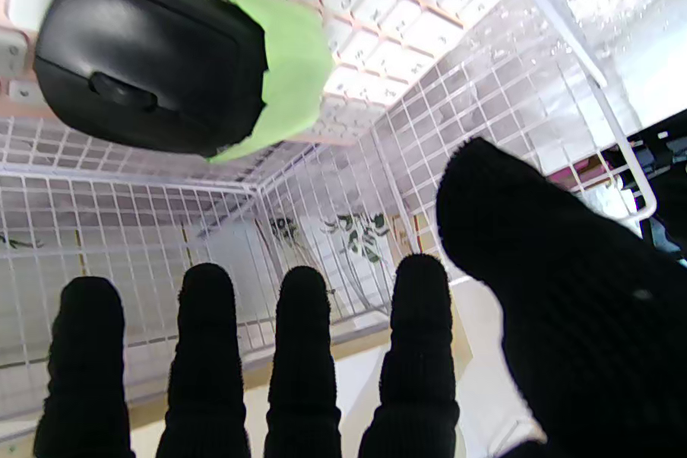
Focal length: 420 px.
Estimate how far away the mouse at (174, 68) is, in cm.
12.1
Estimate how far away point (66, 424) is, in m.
0.104
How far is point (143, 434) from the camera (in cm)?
37.5
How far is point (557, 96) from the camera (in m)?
0.427
